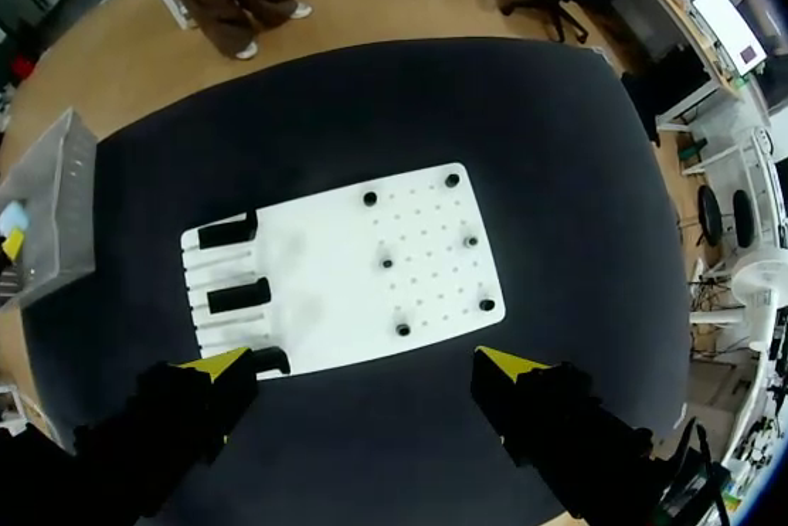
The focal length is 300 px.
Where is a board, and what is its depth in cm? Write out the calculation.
Location: (340, 272)
Edge pixels: (319, 192), (361, 362)
Size in the image = sqrt((361 - 319)^2 + (362 - 192)^2) = 175 px
True size ≈ 16.0 cm
Distance = focal length * true size / size in the image = 300 * 16.0 / 175 = 27.4 cm
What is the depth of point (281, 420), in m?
0.25
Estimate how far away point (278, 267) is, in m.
0.26
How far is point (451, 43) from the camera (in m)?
0.32
